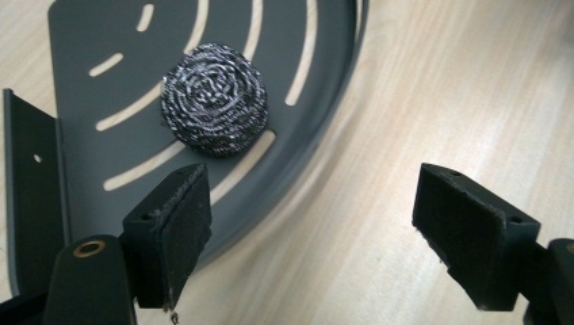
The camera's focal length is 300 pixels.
Edge to edge, the round steel-wool scourer spans 0.058 m.
Between the round steel-wool scourer and the dark quarter-round tray, the lens is nearest to the round steel-wool scourer.
